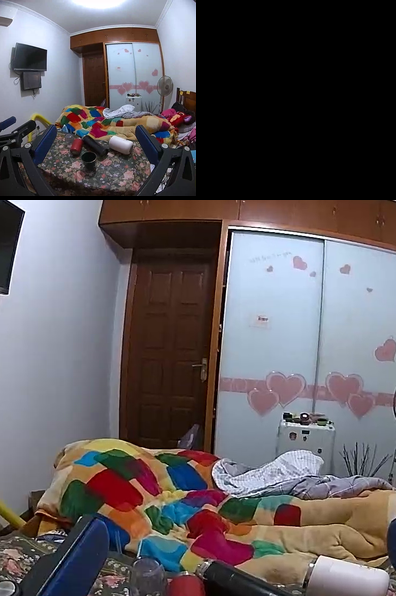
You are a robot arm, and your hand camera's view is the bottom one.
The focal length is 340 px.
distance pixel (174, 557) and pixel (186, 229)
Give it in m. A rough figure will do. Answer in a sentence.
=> The distance separating pixel (174, 557) and pixel (186, 229) is roughly 2.5 m.
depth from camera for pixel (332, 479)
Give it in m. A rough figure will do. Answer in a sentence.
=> Pixel (332, 479) lies at roughly 1.1 m from the camera.
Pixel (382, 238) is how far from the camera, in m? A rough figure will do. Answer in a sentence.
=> Relative to the camera, pixel (382, 238) sits at a depth of 2.1 m.
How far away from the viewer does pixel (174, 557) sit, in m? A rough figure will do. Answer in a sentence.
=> In camera coordinates, pixel (174, 557) has a depth of 0.8 m.
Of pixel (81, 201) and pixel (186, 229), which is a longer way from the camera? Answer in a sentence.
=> As for pixel (81, 201) and pixel (186, 229), the farther away is pixel (186, 229).
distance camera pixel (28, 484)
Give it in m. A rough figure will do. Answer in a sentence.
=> Pixel (28, 484) is at a depth of 1.8 m.
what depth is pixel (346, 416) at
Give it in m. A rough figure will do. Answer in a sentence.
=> Judging by eye, pixel (346, 416) is 2.3 m from the camera.
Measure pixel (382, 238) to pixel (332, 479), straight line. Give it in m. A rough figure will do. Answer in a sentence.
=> Measured point to point, pixel (382, 238) and pixel (332, 479) are 2.1 m apart.
